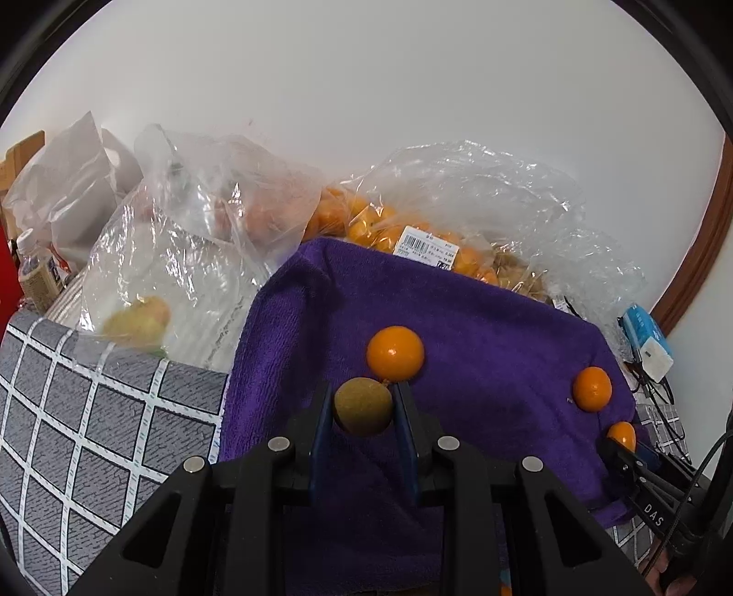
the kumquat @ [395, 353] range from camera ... 6 inches
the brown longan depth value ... 4 inches
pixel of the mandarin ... [592, 389]
